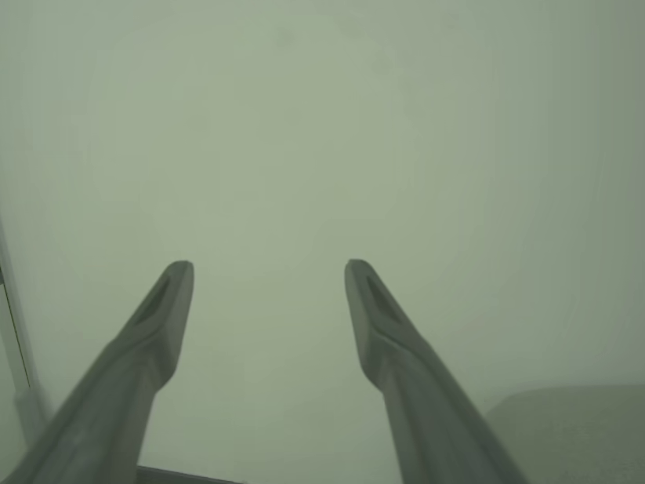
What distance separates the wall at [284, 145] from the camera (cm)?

57.6

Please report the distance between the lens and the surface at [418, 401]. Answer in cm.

6.8

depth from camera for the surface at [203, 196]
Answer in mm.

625

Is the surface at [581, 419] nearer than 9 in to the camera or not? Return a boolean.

false

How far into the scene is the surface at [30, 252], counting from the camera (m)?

0.725

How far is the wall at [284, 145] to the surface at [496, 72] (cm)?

29.0

